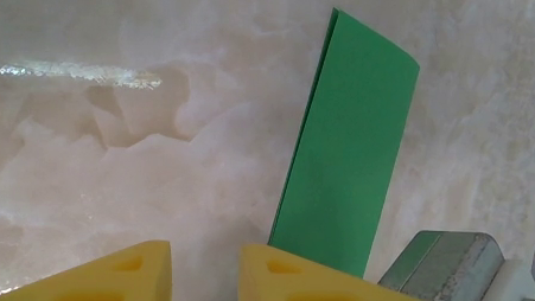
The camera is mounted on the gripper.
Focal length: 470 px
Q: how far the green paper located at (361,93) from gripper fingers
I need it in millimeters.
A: 176 mm
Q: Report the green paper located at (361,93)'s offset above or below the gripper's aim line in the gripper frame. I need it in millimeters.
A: 35 mm down
